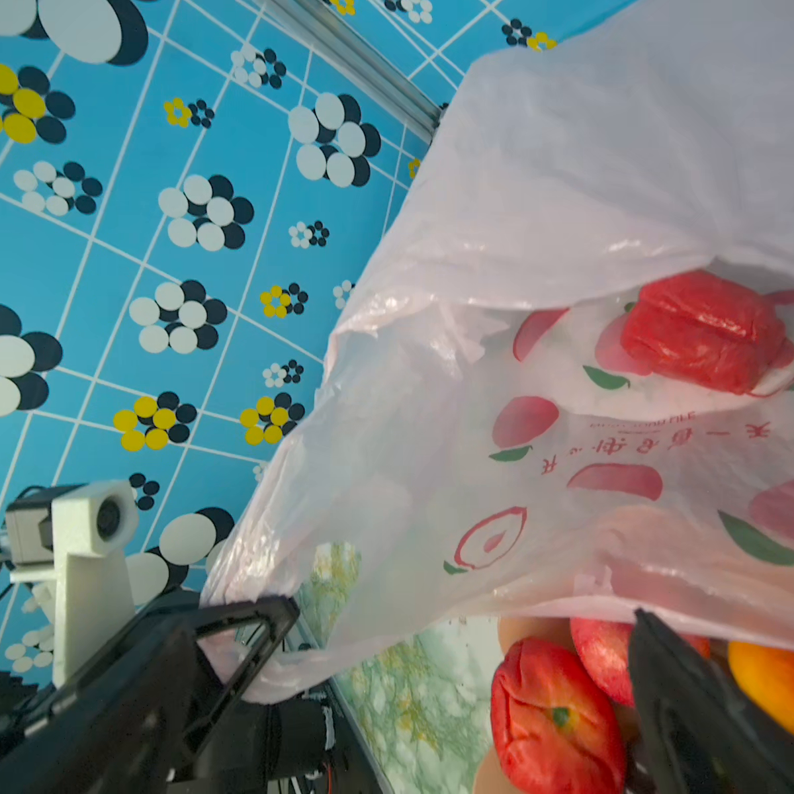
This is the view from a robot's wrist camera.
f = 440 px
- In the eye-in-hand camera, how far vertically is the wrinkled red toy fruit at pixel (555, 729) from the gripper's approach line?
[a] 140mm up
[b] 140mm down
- b
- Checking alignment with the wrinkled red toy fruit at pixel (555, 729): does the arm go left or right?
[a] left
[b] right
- b
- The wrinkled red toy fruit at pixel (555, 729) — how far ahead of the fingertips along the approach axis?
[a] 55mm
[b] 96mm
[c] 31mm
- a
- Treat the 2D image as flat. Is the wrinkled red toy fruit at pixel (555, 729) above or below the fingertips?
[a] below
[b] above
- a
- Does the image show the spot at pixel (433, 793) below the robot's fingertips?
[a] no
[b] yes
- b
